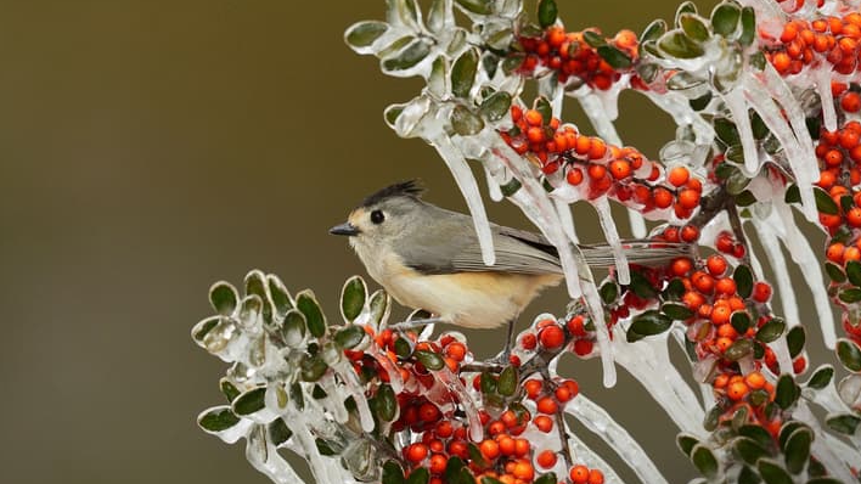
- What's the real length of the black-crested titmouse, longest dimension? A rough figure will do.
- 0.16 metres.
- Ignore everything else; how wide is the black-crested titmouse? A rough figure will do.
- 0.05 metres.
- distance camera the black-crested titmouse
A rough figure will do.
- 0.86 metres.
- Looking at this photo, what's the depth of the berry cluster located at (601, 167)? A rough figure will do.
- 0.65 metres.
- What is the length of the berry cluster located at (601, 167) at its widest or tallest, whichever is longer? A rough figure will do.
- 0.07 metres.
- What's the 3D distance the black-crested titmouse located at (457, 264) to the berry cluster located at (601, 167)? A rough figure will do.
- 0.22 metres.
